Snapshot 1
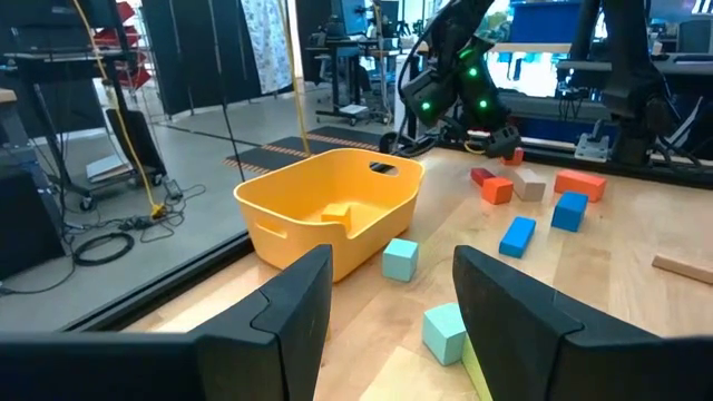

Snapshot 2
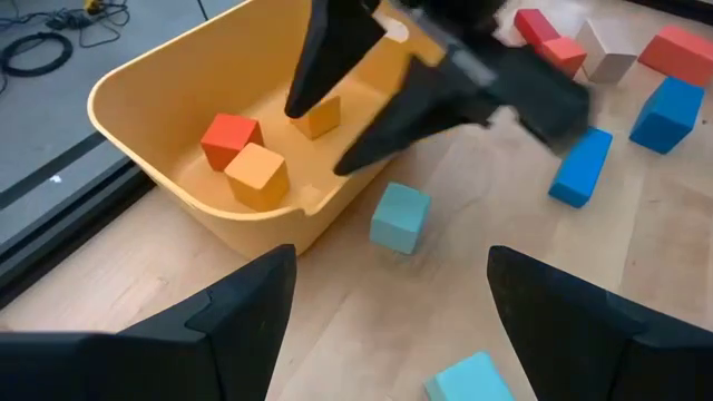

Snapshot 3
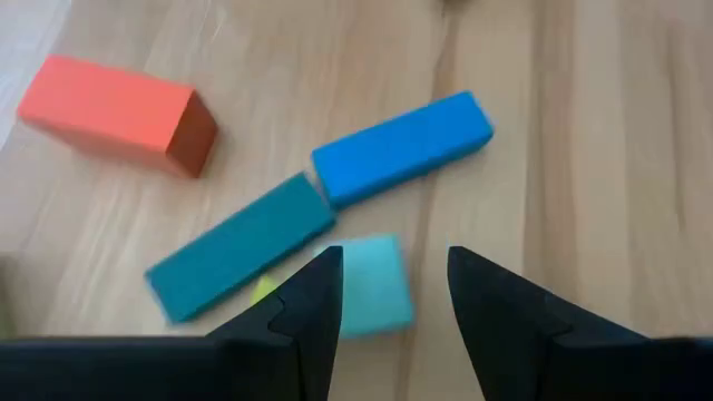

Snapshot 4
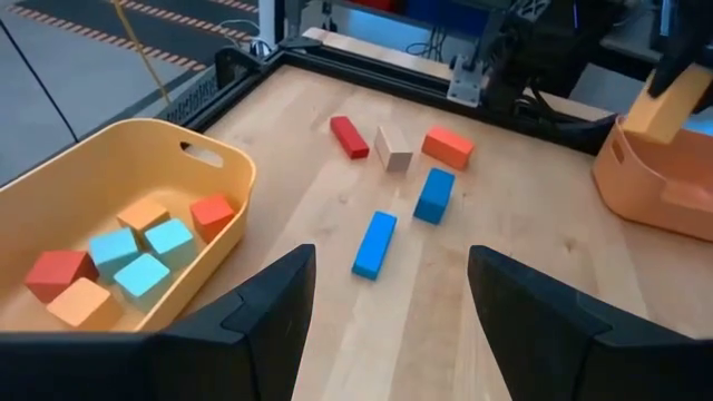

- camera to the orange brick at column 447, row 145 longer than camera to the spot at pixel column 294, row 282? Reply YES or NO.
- YES
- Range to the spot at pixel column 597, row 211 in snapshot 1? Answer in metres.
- About 0.5 m.
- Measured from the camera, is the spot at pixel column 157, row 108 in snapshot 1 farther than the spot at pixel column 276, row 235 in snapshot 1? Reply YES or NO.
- YES
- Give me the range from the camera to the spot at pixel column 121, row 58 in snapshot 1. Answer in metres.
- It's roughly 2.5 m from the lens.
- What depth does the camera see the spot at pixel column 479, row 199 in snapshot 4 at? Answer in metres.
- Approximately 0.4 m.
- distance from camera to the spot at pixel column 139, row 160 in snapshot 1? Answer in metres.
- 2.9 m from the camera.
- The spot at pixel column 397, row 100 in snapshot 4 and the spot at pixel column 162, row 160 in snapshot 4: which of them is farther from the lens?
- It's the spot at pixel column 397, row 100 in snapshot 4.
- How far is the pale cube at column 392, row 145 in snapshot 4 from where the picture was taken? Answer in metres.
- About 0.4 m from the camera.
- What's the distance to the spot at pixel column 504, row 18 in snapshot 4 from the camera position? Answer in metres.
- I'd say 0.5 m.
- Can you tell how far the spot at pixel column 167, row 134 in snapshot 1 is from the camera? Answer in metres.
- Roughly 4.5 m.
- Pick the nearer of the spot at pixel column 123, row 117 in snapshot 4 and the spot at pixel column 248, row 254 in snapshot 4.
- The spot at pixel column 248, row 254 in snapshot 4 is in front.
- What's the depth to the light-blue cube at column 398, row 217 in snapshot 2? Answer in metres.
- It's about 0.2 m away.
